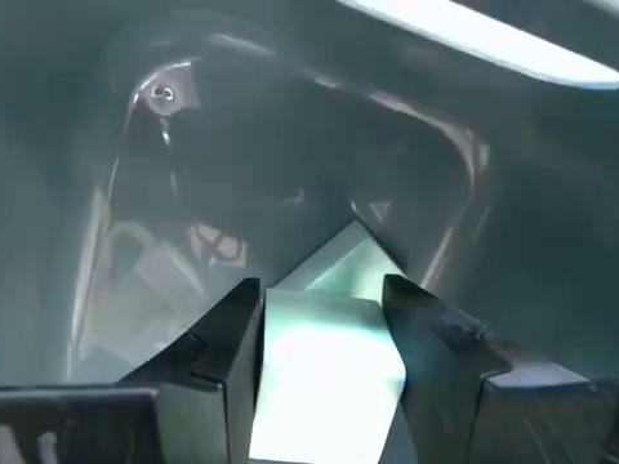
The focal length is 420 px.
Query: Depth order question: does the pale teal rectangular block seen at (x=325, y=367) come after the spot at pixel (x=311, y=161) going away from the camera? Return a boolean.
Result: False
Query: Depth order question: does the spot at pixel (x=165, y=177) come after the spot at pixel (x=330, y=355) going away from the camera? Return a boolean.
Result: True
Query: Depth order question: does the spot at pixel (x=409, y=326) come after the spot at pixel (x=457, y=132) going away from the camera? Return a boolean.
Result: False
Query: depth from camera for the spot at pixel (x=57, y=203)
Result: Its depth is about 120 mm.
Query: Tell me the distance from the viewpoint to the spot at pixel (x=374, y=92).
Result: It's roughly 121 mm from the lens.
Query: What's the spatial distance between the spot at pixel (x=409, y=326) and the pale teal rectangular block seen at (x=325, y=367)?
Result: About 19 mm apart.
